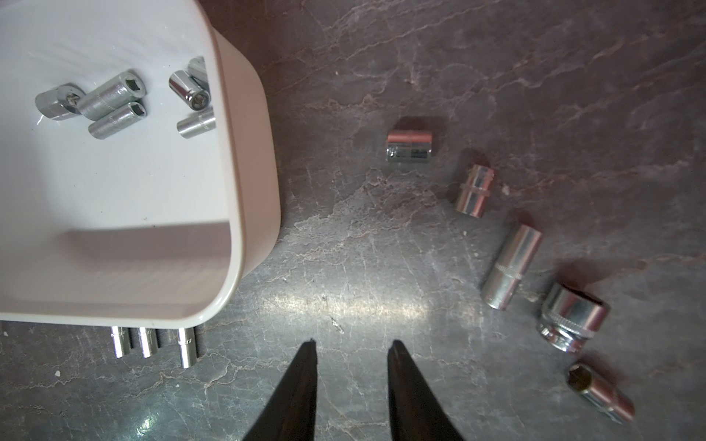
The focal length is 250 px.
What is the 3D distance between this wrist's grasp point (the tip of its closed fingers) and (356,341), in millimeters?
93

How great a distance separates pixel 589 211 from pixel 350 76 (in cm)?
15.6

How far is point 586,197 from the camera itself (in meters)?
0.14

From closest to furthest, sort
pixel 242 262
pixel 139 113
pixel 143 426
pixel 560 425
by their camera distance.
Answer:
pixel 242 262
pixel 560 425
pixel 139 113
pixel 143 426

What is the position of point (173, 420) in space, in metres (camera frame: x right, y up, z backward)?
(-0.167, -0.182, -0.236)

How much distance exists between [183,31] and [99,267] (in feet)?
0.65

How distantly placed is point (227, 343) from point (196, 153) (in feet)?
0.48

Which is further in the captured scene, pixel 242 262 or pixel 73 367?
pixel 73 367

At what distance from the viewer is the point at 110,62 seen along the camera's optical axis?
0.18m

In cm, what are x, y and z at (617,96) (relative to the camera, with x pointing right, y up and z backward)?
(14.0, 5.8, -12.8)

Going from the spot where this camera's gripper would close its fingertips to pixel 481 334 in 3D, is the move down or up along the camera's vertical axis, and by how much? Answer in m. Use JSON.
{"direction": "down", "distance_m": 0.021}

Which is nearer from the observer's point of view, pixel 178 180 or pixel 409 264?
pixel 409 264

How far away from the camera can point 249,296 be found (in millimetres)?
196

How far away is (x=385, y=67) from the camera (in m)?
0.15

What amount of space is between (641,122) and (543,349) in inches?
5.07

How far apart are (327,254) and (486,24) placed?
0.16 meters

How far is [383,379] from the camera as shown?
18.1 cm

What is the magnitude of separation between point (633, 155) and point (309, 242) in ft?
0.62

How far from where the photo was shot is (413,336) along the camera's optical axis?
0.561ft

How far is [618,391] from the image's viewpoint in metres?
0.14

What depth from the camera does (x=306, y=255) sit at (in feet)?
0.59

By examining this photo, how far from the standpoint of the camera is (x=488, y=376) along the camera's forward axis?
16.4 centimetres

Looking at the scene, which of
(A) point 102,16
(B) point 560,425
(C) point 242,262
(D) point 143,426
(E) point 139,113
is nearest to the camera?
(C) point 242,262

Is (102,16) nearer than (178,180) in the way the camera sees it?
Yes

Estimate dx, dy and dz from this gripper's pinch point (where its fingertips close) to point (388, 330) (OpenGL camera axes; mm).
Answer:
(28, -25, -79)

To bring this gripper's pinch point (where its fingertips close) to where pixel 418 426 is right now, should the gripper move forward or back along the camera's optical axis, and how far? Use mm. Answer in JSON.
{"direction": "back", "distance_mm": 37}

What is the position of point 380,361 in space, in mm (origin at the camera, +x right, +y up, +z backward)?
(23, -98, -180)
